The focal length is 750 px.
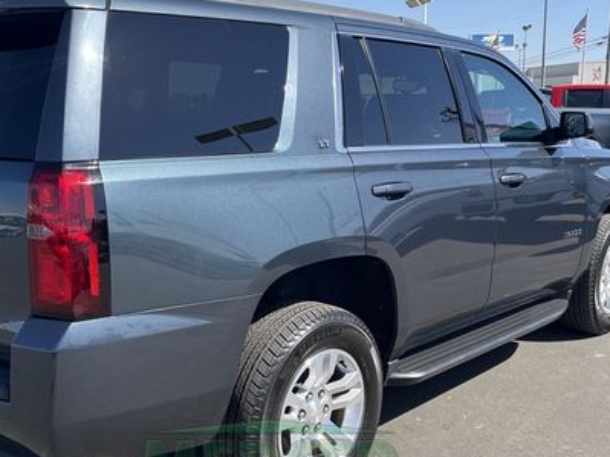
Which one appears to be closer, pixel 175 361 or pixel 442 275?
pixel 175 361

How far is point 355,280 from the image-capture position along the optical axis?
10.8ft

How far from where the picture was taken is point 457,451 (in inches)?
140

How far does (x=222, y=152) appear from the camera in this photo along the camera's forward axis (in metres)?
2.60

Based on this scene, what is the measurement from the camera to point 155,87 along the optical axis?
2.46m

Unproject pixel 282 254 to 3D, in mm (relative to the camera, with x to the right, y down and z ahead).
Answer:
(-82, 92, 2654)

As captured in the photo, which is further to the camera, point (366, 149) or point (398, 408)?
point (398, 408)

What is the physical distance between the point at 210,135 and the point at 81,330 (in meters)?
0.82

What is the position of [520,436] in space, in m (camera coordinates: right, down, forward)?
(1.06, 1.02, 3.74)

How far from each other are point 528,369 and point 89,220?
10.8 ft

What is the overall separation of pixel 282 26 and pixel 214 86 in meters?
0.46

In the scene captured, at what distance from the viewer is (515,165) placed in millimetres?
4045

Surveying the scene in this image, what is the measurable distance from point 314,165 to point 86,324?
1.08 metres

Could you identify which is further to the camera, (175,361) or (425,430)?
(425,430)

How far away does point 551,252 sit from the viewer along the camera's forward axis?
441cm

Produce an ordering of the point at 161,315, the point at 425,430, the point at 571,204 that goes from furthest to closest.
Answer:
the point at 571,204 > the point at 425,430 > the point at 161,315

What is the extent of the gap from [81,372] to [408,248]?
1565 mm

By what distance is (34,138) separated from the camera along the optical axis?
2.32 metres

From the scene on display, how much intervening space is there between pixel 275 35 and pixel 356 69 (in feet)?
1.56

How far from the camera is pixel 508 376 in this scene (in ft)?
14.9

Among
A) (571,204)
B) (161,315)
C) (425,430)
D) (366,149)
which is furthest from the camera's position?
(571,204)

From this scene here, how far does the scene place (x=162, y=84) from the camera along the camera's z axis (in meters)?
2.48

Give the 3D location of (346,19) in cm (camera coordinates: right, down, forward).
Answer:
(18, -91, 328)
